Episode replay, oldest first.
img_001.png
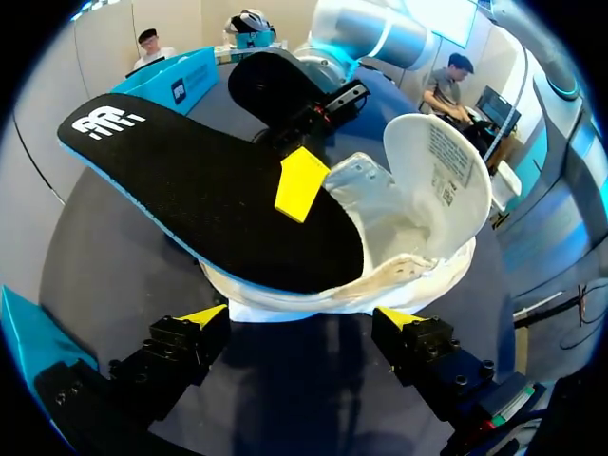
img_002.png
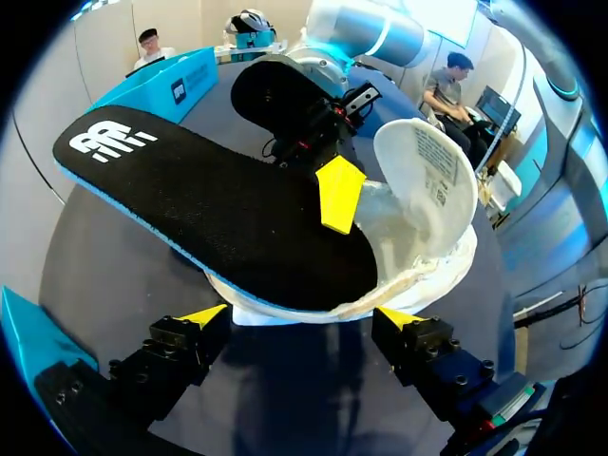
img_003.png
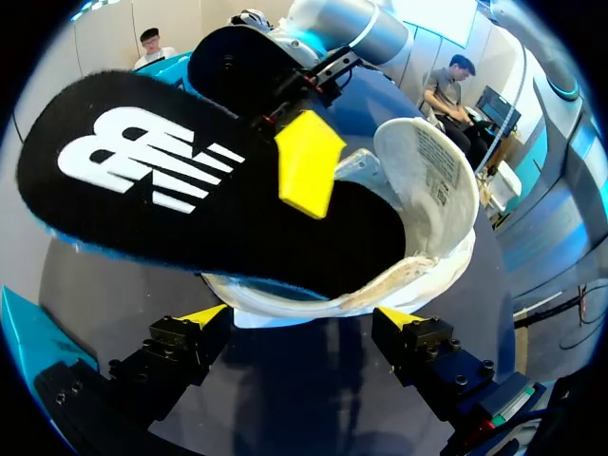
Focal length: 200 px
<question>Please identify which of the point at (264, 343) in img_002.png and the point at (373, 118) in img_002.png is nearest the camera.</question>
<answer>the point at (264, 343) in img_002.png</answer>
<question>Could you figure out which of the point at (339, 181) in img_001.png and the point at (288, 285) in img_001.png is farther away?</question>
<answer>the point at (339, 181) in img_001.png</answer>
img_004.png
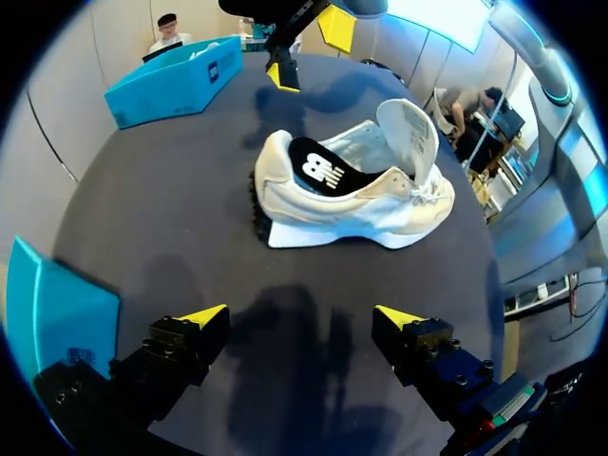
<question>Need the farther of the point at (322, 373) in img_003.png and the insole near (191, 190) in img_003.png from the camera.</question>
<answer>the point at (322, 373) in img_003.png</answer>
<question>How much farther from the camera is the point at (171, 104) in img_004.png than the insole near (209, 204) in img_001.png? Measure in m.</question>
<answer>0.236 m</answer>
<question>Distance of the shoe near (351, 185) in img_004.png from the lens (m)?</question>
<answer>around 0.215 m</answer>
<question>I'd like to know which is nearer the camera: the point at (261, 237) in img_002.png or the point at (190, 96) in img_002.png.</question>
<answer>the point at (261, 237) in img_002.png</answer>
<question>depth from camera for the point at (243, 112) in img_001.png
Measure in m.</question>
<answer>around 0.358 m</answer>
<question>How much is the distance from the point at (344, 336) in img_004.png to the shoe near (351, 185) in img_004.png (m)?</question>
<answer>around 0.168 m</answer>
